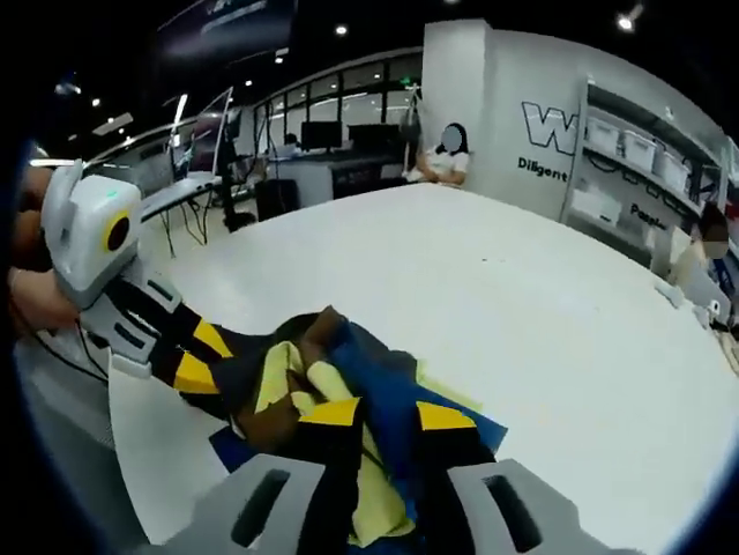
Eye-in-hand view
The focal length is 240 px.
Q: Work out how far the spot at column 393, row 183 is from the camera's viewpoint.
[1] 317 cm [2] 217 cm
A: 2
Q: am i right that the spot at column 442, row 177 is further from camera than the spot at column 386, row 149
[1] No [2] Yes
A: 1
Q: So how far away from us is the spot at column 567, row 274 in this picture?
[1] 73 cm [2] 39 cm [3] 247 cm [4] 134 cm
A: 2
Q: What depth does the camera see the spot at column 380, row 404 at?
[1] 12 cm [2] 20 cm
A: 1
